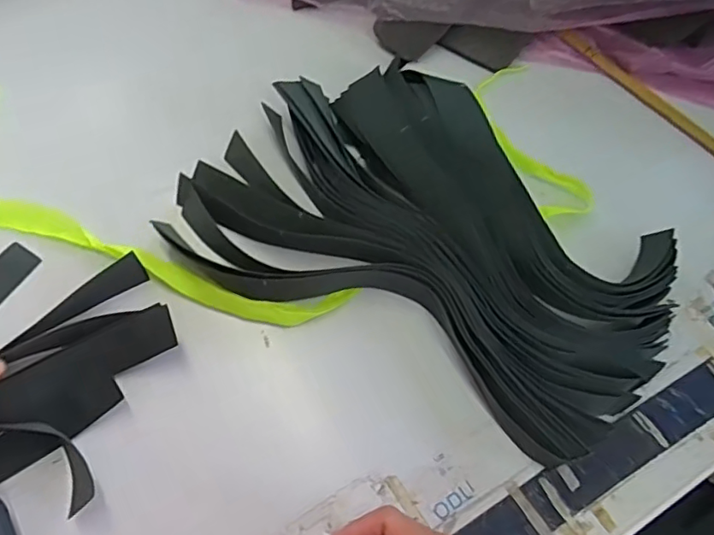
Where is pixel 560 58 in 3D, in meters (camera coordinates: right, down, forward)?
(0.230, -0.238, 0.674)

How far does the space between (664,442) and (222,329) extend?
38.8 cm

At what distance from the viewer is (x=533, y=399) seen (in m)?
0.472

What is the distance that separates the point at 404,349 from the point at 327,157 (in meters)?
0.197

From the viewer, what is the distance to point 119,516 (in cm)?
45.2

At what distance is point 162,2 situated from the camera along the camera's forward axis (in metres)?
0.696

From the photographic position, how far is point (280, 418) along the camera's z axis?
49.9 cm

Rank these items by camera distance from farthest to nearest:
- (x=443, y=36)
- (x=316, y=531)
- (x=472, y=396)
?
1. (x=443, y=36)
2. (x=472, y=396)
3. (x=316, y=531)

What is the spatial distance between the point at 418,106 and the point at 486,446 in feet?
1.037

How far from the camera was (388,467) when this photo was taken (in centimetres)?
48.3

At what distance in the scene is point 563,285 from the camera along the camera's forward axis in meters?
0.510

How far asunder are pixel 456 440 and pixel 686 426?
19.3 cm

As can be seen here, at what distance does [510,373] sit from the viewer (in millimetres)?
480

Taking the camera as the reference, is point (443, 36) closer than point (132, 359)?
No

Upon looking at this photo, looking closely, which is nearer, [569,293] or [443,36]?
[569,293]

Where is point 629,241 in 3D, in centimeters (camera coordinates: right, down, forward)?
(25.7, -2.5, 56.7)

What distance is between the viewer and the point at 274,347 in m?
0.515

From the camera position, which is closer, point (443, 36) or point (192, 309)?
point (192, 309)

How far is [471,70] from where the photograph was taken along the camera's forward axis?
0.649m

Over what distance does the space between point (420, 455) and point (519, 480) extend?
0.082 meters

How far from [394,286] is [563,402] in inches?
6.55

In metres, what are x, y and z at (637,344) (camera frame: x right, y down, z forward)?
(0.231, 0.064, 0.495)

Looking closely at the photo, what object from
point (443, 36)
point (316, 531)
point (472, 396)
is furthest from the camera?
point (443, 36)
